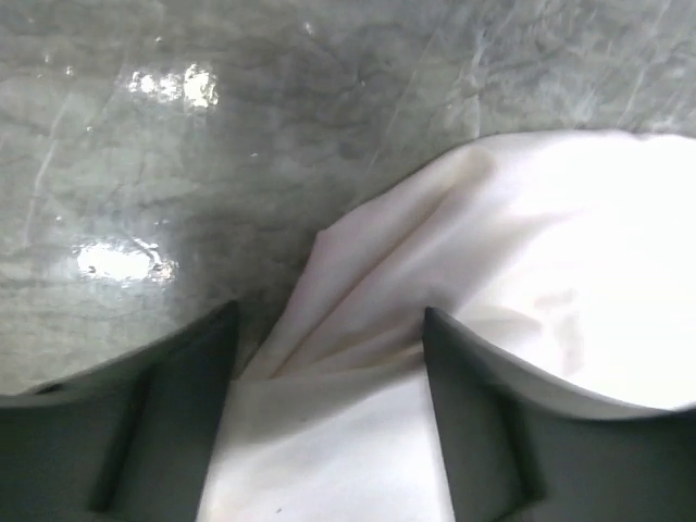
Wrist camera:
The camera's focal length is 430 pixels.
Question: Looking at this photo, what's the depth of the shirt at [566, 239]?
A: 6.2 inches
B: 4.3 inches
Answer: A

Question: Estimate the distance between the camera and point [580, 339].
A: 5.0 inches
B: 7.1 inches
Answer: B

Question: Estimate the camera's range to point [228, 375].
A: 1.4 inches
B: 2.8 inches
C: 5.4 inches
Answer: C

Question: checking depth order, point [493, 462] or point [148, 251] nearer the camera?
A: point [493, 462]
B: point [148, 251]
Answer: A

